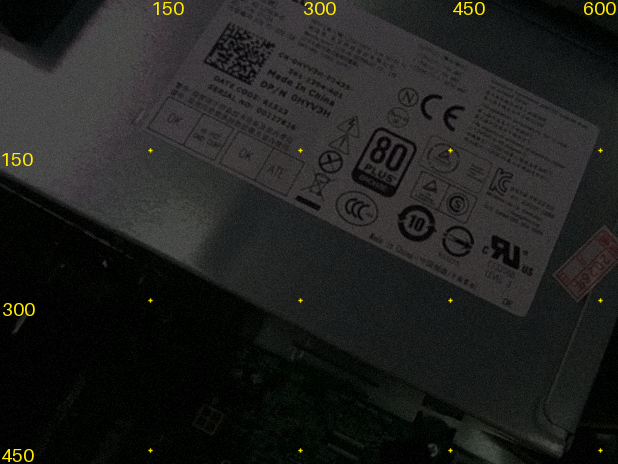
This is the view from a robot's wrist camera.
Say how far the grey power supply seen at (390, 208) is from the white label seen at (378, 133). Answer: Roughly 0.6 in.
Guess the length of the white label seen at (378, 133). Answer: Roughly 3.1 in.
